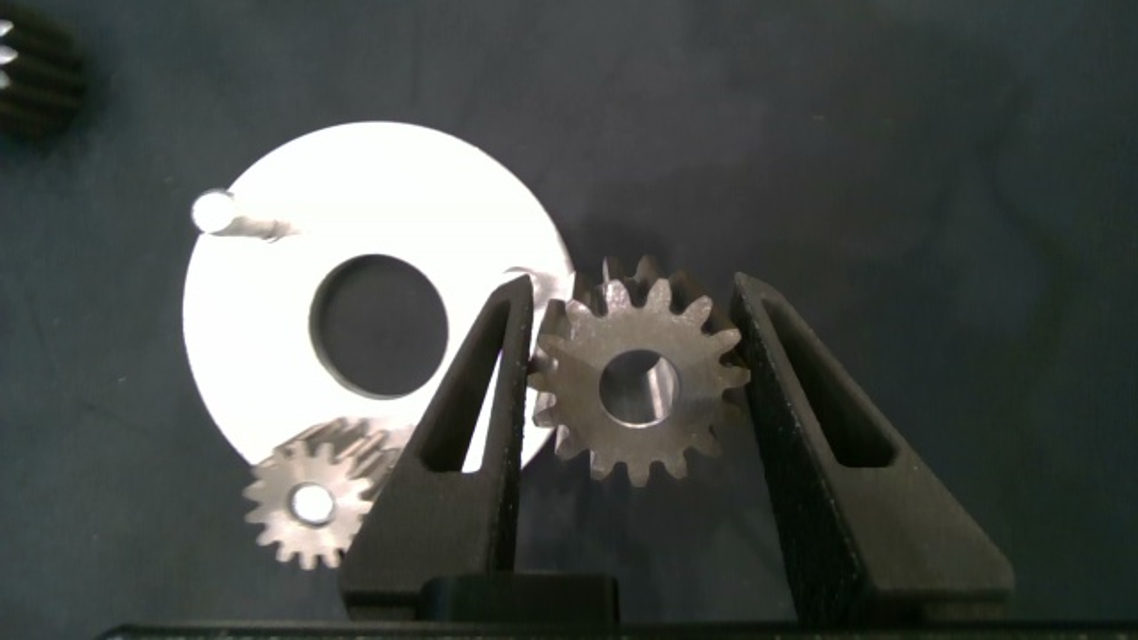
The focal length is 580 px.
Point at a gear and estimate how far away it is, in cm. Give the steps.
Pixel: (617, 393)
Endpoints: (592, 476), (678, 275)
Apparent size = √((678 - 592)² + (476 - 275)²) = 219 px
Actual size ≈ 4.2 cm
Depth = focal length × actual size / apparent size = 580 × 4.2 / 219 = 11.1 cm
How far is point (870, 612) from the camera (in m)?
0.06
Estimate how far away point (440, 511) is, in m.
0.07
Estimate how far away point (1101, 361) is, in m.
0.20
